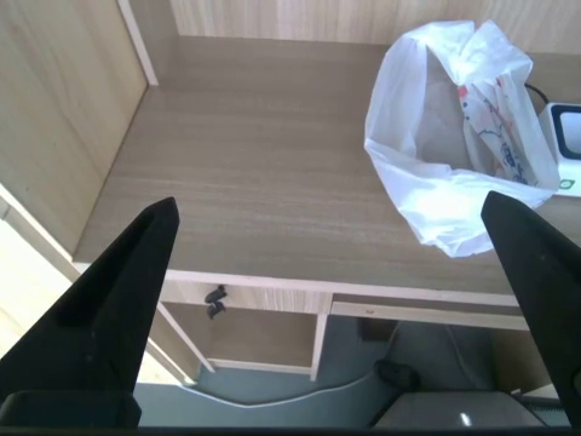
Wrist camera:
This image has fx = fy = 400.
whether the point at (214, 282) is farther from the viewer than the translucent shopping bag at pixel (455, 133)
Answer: No.
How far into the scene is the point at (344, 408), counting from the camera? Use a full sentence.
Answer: The estimated depth of the point at (344, 408) from the camera is 99.3 centimetres.
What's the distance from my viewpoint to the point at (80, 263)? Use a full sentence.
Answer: The scene depth at the point at (80, 263) is 46.5 centimetres.
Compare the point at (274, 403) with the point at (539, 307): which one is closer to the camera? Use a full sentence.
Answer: For the point at (274, 403) versus the point at (539, 307), closer to the camera is the point at (539, 307).
